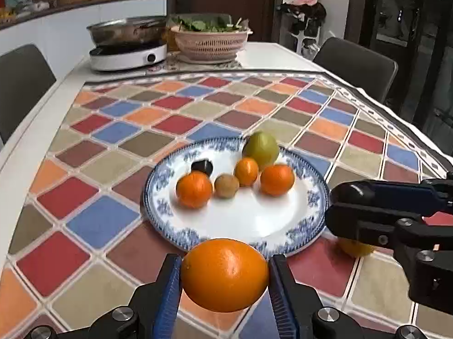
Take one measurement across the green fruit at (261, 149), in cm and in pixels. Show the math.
True size ~ 4.1 cm
Opposite edges: (253, 160), (272, 135)
Size in pixels = sqrt((272 - 253)**2 + (160 - 135)**2) = 31 px
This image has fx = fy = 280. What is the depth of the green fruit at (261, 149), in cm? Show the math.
Depth = focal length * true size / size in pixels = 280 * 4.1 / 31 = 37.0 cm
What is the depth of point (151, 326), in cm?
7.4
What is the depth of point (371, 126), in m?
0.524
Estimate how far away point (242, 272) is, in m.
0.101
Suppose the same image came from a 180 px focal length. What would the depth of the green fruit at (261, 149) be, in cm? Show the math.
Depth = focal length * true size / size in pixels = 180 * 4.1 / 31 = 23.8 cm
